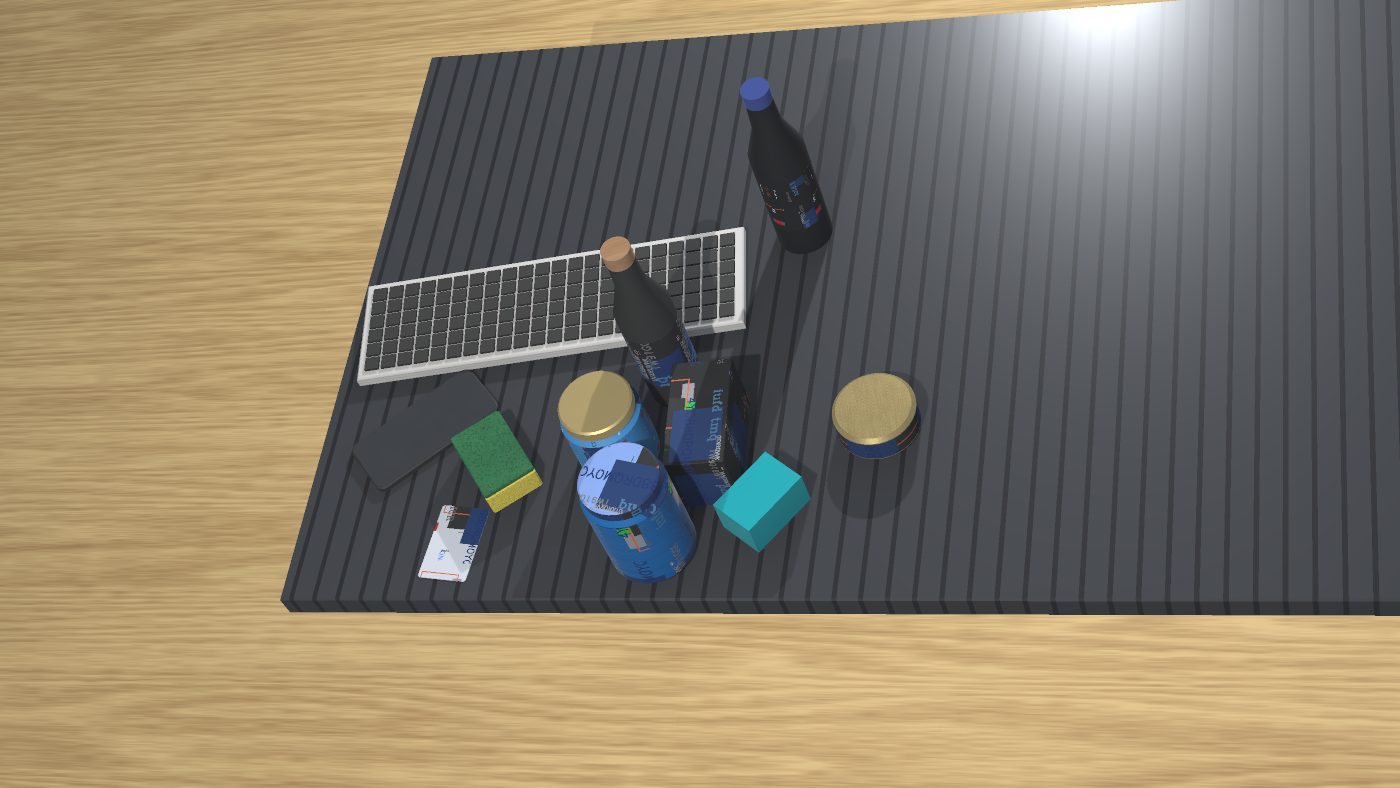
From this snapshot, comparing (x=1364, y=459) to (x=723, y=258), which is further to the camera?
(x=723, y=258)

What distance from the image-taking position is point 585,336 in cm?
236.8

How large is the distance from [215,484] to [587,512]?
4.804 ft

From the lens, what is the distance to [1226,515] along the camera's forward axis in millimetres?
2067

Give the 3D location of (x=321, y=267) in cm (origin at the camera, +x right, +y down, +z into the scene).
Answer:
(-61.8, -20.7, 363.7)

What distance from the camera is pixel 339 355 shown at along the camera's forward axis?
351.8 centimetres

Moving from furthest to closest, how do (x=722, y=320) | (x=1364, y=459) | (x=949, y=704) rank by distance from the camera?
(x=949, y=704), (x=722, y=320), (x=1364, y=459)

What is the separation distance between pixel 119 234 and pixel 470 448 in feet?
5.63

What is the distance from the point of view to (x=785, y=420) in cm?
225.9

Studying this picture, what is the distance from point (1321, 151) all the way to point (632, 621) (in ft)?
4.05

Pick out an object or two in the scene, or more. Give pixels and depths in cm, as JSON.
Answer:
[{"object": "sponge", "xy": [496, 461], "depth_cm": 228.1}, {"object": "jar", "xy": [604, 415], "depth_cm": 219.7}]

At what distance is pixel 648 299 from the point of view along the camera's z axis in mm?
2180

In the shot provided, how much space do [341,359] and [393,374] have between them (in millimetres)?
1123

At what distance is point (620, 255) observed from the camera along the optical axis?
213.3cm

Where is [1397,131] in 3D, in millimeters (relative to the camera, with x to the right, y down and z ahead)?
(710, -267, 2265)

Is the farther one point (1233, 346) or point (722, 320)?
point (722, 320)

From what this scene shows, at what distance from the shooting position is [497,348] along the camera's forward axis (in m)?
2.39

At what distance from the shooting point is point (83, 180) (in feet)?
12.82
